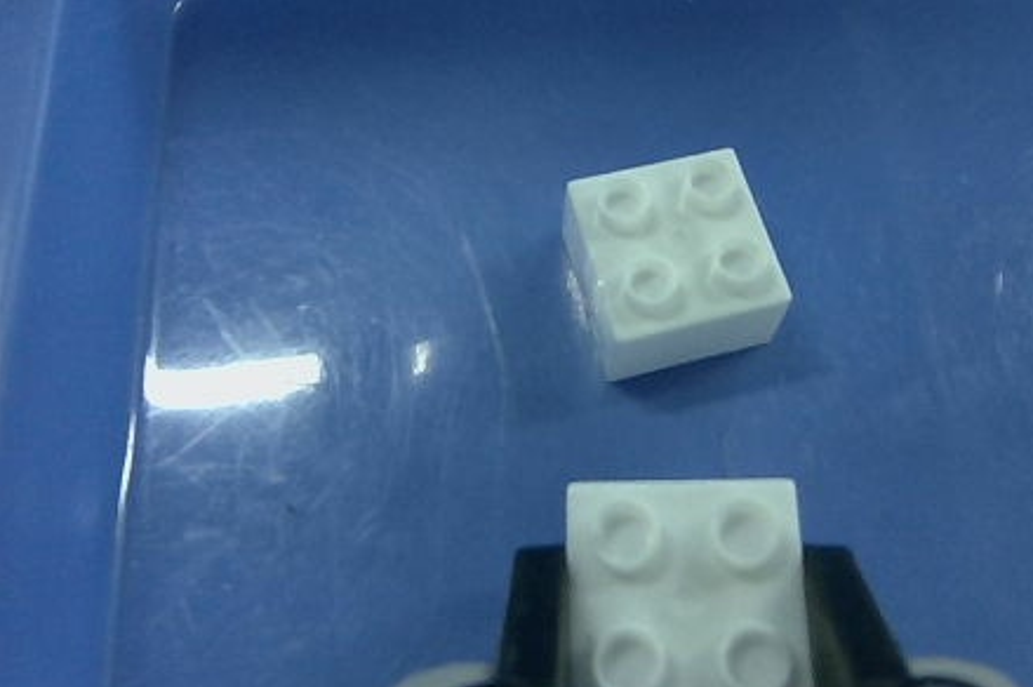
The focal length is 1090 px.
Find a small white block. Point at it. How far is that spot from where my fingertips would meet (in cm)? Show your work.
Where the fingertips would meet: at (683, 615), depth ≈ 16.0 cm
Small white block: at (669, 243), depth ≈ 19.0 cm
Ahead = object depth - fingertip depth = 19.0 - 16.0 = 3.0 cm
Right of the fingertips ≈ 0.0 cm
Down from the fingertips ≈ -5.4 cm
Distance = √(ahead² + right² + down²) = √(3.0² + 0.0² + (-5.4)²) = 6.2 cm
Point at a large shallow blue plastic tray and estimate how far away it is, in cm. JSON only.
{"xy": [255, 387], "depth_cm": 19.3}
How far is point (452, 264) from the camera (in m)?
0.21
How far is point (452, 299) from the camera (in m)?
0.20
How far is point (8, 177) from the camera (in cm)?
17.8
